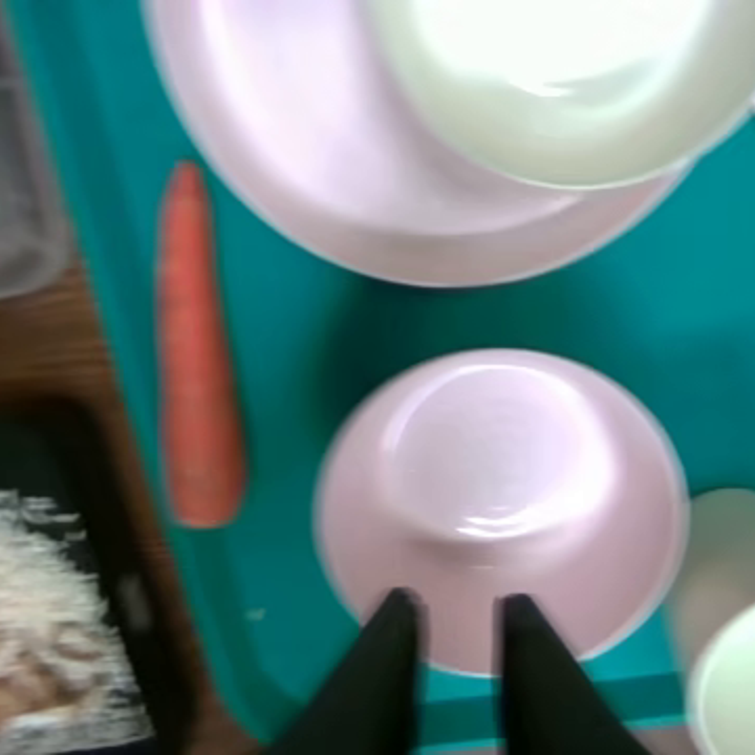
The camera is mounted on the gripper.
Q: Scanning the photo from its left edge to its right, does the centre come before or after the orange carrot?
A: after
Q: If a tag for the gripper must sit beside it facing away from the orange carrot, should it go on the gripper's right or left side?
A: right
